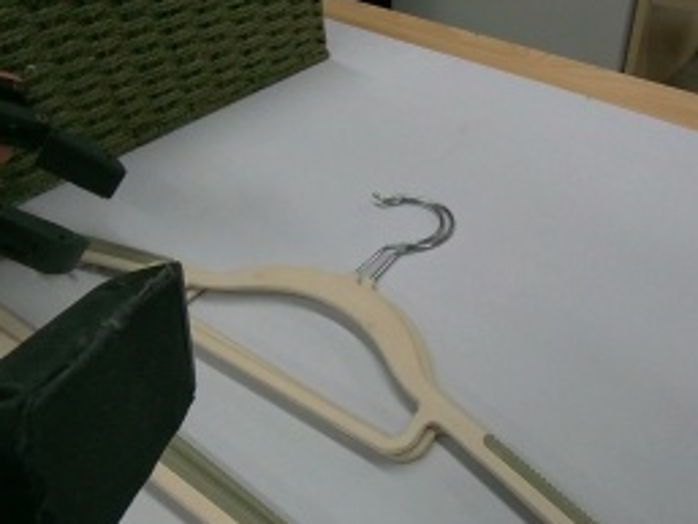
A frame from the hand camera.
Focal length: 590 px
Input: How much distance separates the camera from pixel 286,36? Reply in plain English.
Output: I'd say 48.2 cm.
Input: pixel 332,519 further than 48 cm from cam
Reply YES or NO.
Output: NO
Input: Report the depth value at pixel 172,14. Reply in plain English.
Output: About 41.3 cm from the camera.
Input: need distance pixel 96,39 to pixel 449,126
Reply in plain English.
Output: 24.0 cm
